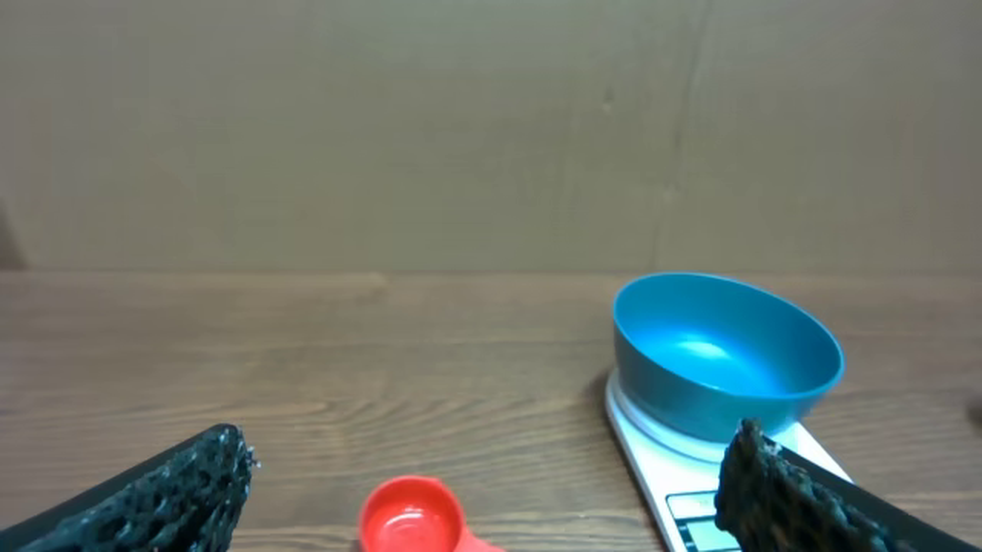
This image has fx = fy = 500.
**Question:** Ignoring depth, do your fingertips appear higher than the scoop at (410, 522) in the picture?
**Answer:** yes

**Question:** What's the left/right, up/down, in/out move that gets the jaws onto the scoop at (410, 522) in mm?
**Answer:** left: 53, then down: 214, then forward: 150

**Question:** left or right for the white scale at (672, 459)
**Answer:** right

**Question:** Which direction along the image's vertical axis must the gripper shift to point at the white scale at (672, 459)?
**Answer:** down

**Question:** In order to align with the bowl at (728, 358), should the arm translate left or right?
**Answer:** right

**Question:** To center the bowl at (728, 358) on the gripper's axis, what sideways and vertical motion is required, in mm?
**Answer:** right: 212, then down: 191

